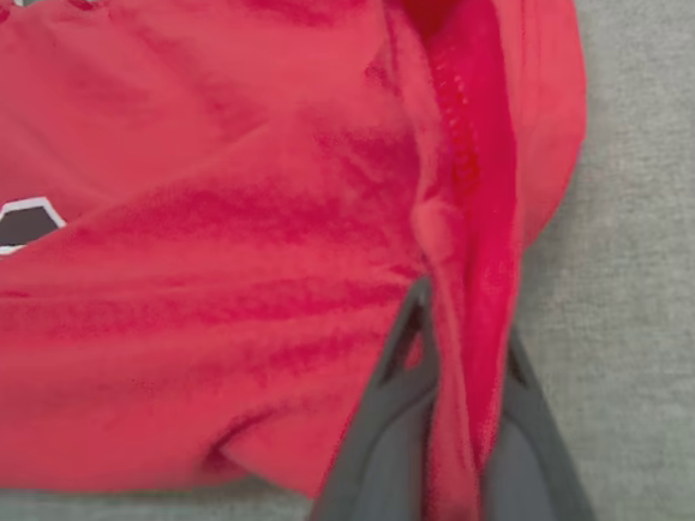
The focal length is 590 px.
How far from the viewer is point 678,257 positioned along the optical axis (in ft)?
0.411

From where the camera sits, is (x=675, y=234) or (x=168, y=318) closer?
(x=675, y=234)

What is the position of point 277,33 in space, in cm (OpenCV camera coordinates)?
(-2.3, -7.9, 20.9)

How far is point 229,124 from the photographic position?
0.189 m

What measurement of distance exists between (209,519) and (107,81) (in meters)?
0.155

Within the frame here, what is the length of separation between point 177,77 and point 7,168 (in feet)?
0.197

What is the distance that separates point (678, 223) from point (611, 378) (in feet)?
0.142

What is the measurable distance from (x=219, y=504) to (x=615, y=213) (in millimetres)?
115

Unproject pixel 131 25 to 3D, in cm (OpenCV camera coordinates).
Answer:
(-8.0, -8.9, 23.7)

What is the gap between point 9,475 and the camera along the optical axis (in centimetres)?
15.5

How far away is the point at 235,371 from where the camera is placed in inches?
5.45

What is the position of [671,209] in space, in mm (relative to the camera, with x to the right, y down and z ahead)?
(79, -13, 132)

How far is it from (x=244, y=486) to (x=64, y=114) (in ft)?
0.493

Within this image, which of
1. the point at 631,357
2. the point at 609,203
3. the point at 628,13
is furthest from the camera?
the point at 628,13

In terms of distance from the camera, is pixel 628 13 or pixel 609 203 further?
pixel 628 13

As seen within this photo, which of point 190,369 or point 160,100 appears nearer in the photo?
point 190,369

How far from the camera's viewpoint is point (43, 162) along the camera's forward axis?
20.1cm

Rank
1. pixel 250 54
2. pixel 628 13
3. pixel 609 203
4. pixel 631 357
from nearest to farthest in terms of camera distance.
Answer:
pixel 631 357 → pixel 609 203 → pixel 628 13 → pixel 250 54

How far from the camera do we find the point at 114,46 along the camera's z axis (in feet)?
0.761

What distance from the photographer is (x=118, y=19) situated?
0.243m

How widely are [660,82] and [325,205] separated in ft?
0.331

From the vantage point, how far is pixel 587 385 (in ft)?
0.389

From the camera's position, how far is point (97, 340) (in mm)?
154
